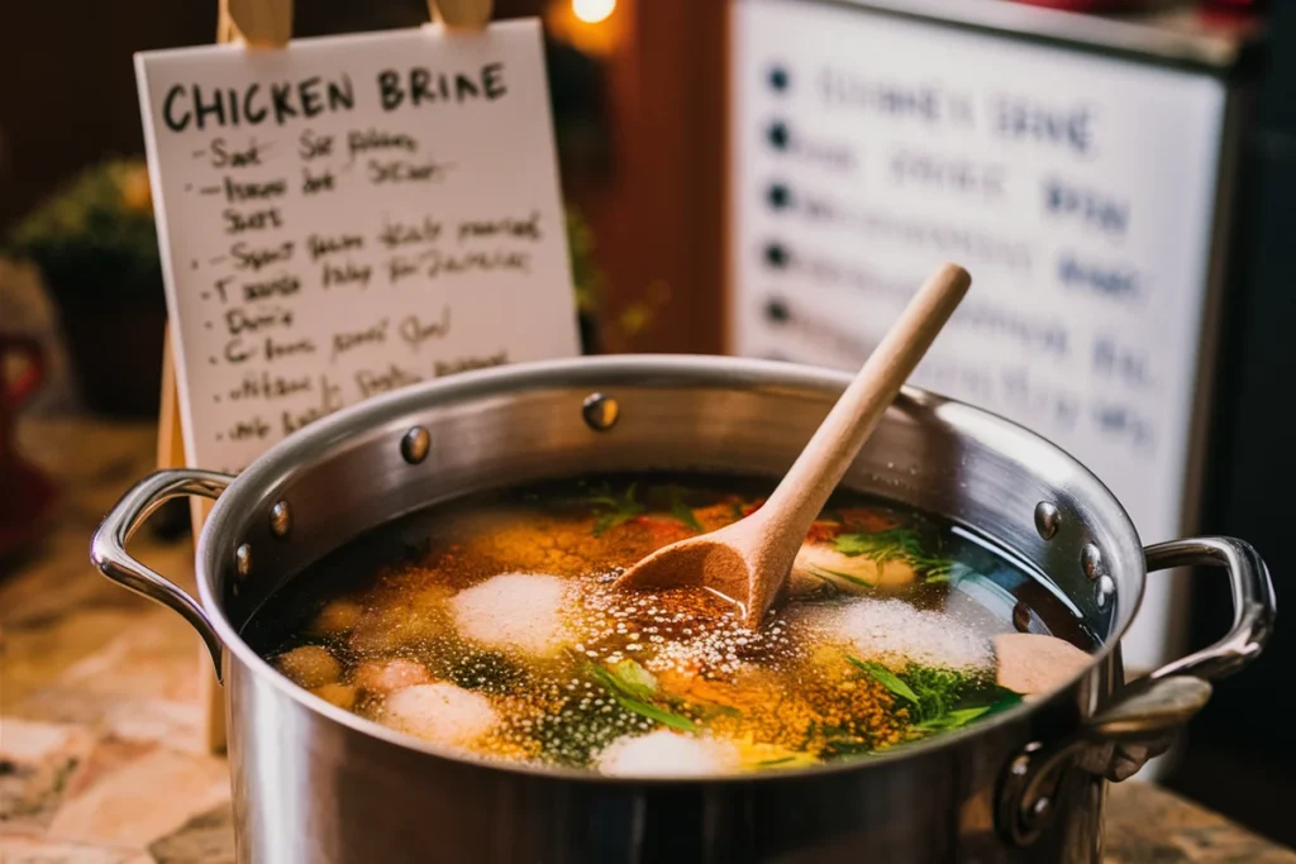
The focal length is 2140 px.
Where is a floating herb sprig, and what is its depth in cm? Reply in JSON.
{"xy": [939, 696], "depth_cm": 69.3}
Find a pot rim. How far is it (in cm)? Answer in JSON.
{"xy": [642, 375], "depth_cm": 81.2}
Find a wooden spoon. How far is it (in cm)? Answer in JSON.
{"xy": [811, 477], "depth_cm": 75.1}
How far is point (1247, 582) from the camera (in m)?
0.632
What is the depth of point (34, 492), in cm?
98.4
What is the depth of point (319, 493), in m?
0.754
